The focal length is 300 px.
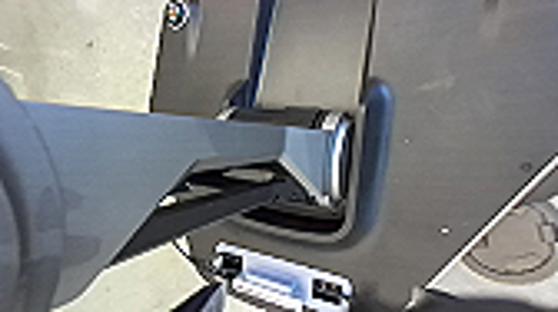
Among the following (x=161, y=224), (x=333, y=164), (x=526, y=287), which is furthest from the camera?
(x=526, y=287)

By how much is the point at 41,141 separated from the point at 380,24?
0.406 m

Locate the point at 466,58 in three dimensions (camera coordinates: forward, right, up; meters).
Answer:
(0.357, 0.224, 0.117)

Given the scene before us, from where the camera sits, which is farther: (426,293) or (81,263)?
(81,263)

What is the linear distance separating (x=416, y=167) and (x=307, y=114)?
0.148 meters

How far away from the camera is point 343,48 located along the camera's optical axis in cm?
46.1

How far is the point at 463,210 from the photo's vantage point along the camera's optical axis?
13.42 inches

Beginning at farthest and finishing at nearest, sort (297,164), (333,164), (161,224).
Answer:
(333,164) > (297,164) > (161,224)

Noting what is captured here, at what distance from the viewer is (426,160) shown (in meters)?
0.360

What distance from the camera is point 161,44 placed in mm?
585

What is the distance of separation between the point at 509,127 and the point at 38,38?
1.588m

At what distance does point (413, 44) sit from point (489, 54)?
84 mm

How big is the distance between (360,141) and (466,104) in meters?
0.131

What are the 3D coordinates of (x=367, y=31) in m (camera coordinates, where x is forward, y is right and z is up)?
(0.441, 0.131, 0.183)

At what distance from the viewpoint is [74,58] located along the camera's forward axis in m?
1.136

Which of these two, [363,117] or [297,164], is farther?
[363,117]

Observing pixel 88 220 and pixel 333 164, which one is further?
pixel 333 164

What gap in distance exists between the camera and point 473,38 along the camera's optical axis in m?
0.356

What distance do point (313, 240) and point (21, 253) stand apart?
1.061 ft

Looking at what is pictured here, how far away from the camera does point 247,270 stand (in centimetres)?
46.7

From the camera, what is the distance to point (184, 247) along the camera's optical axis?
63.3 centimetres

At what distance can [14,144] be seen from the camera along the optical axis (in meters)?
0.097

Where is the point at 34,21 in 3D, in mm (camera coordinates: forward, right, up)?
(1233, -1002, 555)
